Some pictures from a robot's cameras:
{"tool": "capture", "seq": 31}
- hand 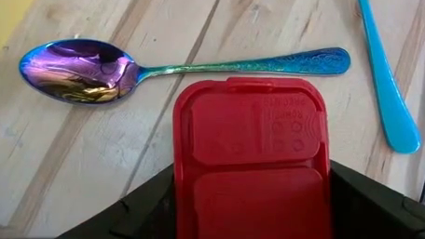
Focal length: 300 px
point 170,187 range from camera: 9 cm
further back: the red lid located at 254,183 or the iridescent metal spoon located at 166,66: the iridescent metal spoon
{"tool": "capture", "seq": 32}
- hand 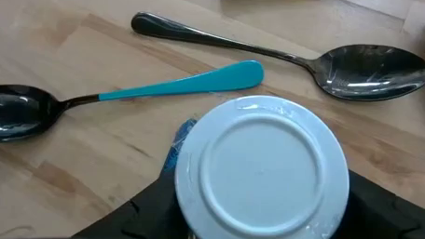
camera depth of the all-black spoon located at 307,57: 21 cm
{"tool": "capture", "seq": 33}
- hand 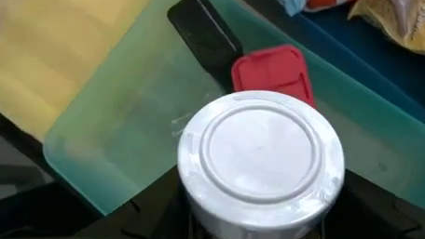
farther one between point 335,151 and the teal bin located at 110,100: the teal bin located at 110,100
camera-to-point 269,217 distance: 7 cm
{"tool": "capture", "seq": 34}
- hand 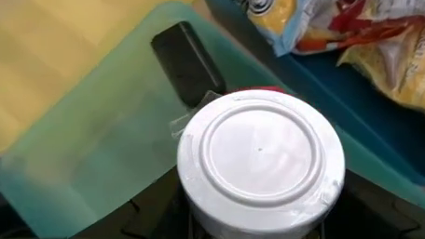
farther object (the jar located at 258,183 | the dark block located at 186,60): the dark block
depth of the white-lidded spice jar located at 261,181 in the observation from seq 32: 8 cm
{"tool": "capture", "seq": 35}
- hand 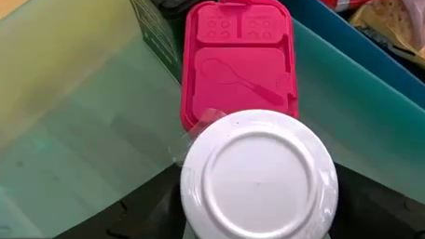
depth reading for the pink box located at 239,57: 13 cm
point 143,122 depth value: 21 cm
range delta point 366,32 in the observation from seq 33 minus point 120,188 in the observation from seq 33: -4 cm
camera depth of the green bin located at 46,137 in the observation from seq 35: 21 cm
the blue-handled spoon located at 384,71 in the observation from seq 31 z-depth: 18 cm
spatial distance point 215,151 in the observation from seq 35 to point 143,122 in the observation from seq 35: 14 cm
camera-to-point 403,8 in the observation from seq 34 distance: 19 cm
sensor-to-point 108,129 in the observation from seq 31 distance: 17 cm
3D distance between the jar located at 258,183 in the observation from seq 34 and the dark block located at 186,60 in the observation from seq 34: 14 cm
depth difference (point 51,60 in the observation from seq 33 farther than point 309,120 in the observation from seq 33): 25 cm
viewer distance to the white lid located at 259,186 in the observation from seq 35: 8 cm
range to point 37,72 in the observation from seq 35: 23 cm
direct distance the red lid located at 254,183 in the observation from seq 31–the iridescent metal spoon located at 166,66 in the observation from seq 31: 11 cm
